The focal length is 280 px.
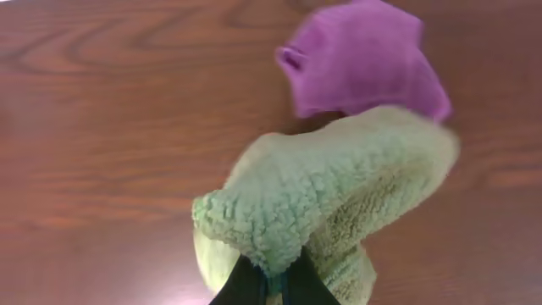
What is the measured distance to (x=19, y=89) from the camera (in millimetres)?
397

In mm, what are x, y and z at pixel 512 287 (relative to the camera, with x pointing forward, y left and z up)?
(287, -257, -144)

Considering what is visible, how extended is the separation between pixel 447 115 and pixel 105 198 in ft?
1.434

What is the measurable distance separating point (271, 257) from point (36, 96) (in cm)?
47.6

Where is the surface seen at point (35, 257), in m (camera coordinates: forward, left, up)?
(0.348, 0.299, -0.136)

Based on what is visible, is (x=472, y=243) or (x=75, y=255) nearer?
(x=472, y=243)

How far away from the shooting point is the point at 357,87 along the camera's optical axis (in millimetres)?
310

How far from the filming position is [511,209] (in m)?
0.300

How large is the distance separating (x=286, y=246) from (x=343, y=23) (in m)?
0.294

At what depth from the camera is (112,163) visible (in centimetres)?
36.0

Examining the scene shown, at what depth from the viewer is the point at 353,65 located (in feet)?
0.987

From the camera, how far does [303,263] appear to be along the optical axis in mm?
69

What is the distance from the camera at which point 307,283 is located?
0.060 meters

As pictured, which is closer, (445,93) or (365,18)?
(365,18)

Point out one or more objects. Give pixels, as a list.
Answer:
- green cloth [329, 199]

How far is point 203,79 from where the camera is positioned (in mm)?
368

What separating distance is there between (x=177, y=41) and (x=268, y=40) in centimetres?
12.9
